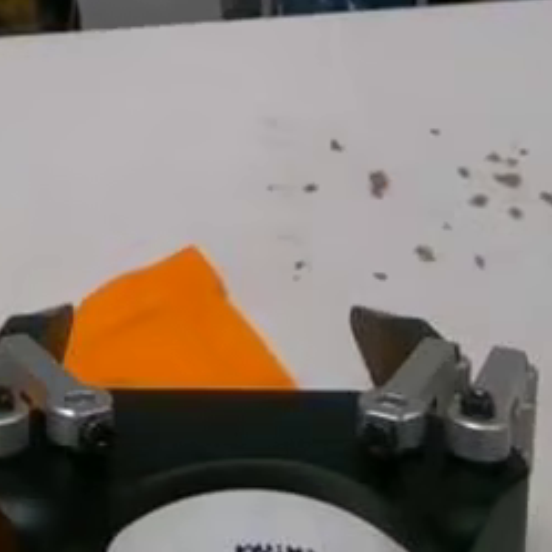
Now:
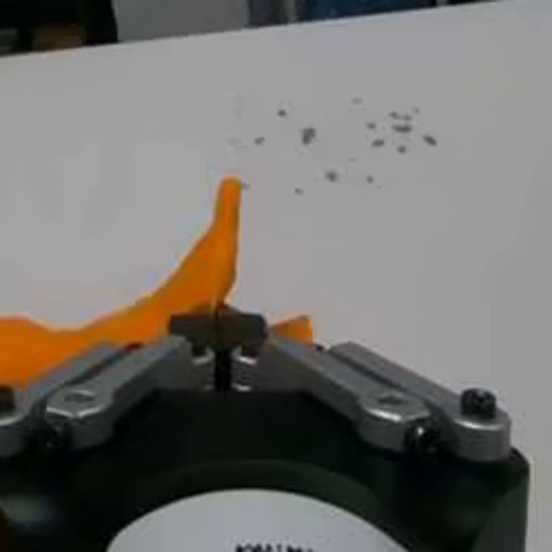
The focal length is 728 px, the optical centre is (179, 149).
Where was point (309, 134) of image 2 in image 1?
[385, 184]
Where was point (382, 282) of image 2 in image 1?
[545, 454]
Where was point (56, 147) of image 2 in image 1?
[29, 187]
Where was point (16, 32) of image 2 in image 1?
out of view
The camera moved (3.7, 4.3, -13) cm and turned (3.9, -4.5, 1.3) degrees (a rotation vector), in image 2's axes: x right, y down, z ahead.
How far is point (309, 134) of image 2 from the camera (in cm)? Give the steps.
Same point in image 1: (385, 184)
Lens distortion: small
Without the rotation = (385, 184) rotated by (-3.9, 4.5, -1.3) degrees = (451, 230)
Shift in x = 451 - 309 = 142 px
Pixels from centre = 451 - 179 = 272 px
Depth = (focal length * move right - pixels from centre * move ahead) / shift = (728 * 3.7 - 272 * (-13)) / 142 = (2693.6 - (-3536)) / 142 = 6229.6 / 142 = 43.9 cm
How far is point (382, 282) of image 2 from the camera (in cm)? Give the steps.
Same point in image 1: (545, 454)
Lens distortion: small
Without the rotation = (545, 454) rotated by (-3.9, 4.5, -1.3) degrees = (641, 520)
Shift in x = 641 - 382 = 259 px
Pixels from centre = 641 - 179 = 462 px
Depth = (focal length * move right - pixels from centre * move ahead) / shift = (728 * 3.7 - 462 * (-13)) / 259 = (2693.6 - (-6006)) / 259 = 8699.6 / 259 = 33.6 cm
